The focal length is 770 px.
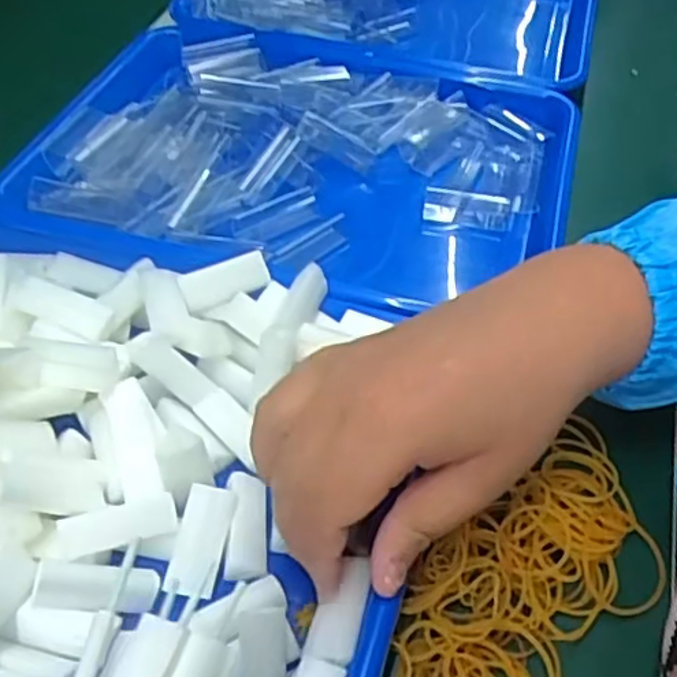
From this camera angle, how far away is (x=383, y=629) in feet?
0.980

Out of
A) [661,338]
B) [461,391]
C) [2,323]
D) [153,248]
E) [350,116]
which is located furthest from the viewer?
[350,116]

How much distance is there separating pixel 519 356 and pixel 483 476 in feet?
0.162

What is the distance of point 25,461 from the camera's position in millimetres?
329

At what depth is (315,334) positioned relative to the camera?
38.7 centimetres

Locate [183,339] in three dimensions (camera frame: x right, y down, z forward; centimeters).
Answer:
(-7.6, 0.1, 39.3)

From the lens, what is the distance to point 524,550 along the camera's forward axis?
0.333 m

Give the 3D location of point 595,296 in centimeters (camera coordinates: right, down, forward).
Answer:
(10.4, -1.7, 30.5)

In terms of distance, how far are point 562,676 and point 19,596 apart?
0.716 ft

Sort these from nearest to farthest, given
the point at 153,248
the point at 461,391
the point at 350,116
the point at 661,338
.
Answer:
the point at 461,391 → the point at 661,338 → the point at 153,248 → the point at 350,116

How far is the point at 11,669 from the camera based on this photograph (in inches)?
11.73

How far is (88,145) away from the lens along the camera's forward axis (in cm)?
48.9

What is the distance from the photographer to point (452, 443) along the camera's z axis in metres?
0.280

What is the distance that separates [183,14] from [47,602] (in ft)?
1.524

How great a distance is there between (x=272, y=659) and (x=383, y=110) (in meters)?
0.375

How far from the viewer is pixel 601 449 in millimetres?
379

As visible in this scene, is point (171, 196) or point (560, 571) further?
point (171, 196)

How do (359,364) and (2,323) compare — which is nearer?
(359,364)

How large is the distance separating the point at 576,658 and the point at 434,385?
5.47 inches

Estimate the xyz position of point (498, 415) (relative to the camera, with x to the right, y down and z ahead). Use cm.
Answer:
(5.9, 2.8, 28.1)

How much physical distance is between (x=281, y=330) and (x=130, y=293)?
0.090 meters

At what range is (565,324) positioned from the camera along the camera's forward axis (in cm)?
29.1

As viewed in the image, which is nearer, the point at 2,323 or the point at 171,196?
the point at 2,323
